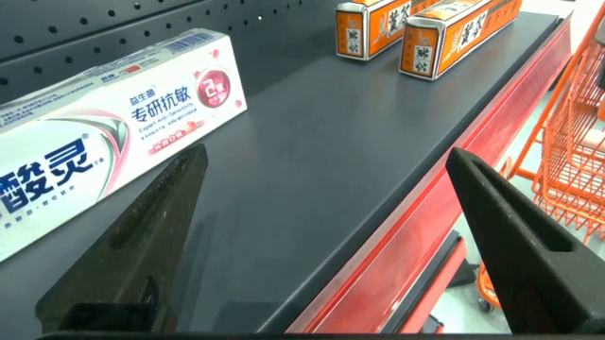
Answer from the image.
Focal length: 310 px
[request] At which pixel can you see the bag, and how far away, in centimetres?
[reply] No bag in this image.
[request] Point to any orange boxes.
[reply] (422, 47)
